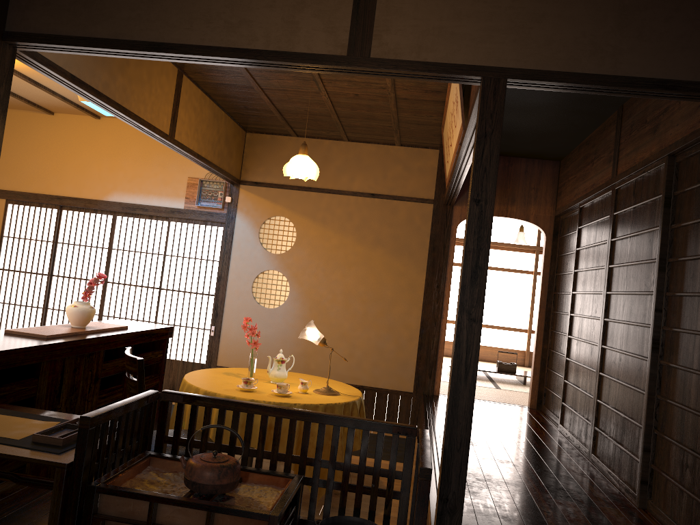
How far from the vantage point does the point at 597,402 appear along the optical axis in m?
4.31

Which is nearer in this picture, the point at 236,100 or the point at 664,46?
the point at 664,46

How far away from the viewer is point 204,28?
2.77 metres

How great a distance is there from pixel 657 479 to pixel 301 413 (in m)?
2.12

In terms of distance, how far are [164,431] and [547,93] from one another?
3.43 meters

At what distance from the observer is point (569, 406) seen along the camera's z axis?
16.6 feet

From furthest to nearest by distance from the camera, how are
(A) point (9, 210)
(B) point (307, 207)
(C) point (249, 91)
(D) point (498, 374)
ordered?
(A) point (9, 210) → (D) point (498, 374) → (B) point (307, 207) → (C) point (249, 91)

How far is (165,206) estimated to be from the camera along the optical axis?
6806 millimetres

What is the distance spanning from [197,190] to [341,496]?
4.87m

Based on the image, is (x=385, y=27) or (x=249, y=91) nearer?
(x=385, y=27)

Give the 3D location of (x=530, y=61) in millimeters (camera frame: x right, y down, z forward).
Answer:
(775, -785, 2597)

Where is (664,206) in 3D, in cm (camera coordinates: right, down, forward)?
(181, -22, 348)

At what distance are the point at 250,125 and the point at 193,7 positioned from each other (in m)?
3.70

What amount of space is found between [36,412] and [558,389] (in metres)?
4.53

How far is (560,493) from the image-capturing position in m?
3.47

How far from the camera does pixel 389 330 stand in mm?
6426

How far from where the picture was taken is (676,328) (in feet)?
10.6

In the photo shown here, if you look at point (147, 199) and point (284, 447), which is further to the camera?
point (147, 199)

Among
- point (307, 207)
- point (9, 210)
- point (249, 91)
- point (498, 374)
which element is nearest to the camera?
point (249, 91)

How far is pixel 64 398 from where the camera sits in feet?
11.7

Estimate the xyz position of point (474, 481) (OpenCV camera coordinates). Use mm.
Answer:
(718, 1370, 3508)

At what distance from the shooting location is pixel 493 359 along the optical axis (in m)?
10.4

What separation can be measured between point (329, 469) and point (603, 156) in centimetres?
349
